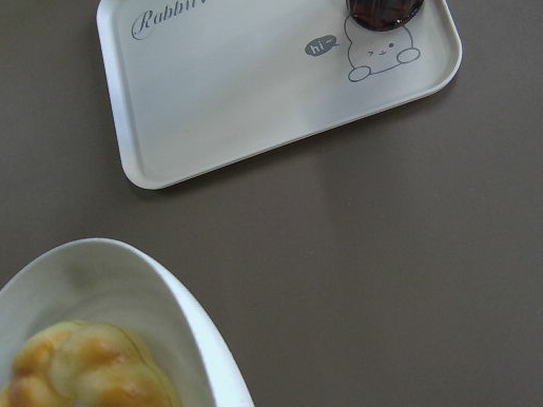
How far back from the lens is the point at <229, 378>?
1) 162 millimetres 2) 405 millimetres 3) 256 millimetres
1
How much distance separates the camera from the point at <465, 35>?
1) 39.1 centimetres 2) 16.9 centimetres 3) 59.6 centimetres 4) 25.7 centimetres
1
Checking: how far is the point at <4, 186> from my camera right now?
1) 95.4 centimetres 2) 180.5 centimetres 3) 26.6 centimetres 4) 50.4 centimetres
4
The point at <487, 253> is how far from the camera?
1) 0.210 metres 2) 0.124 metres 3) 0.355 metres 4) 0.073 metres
3
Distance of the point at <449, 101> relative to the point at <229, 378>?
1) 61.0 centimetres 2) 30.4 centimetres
2
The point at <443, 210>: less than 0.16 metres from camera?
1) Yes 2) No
2
